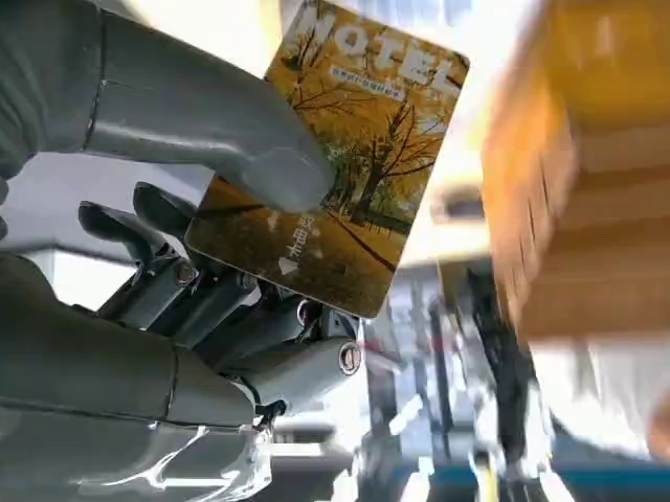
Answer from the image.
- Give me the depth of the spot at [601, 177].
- Depth: 0.203 m.
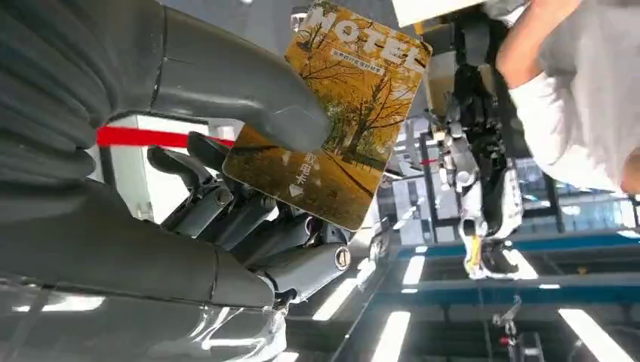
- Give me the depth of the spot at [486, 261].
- Depth: 2.029 m.
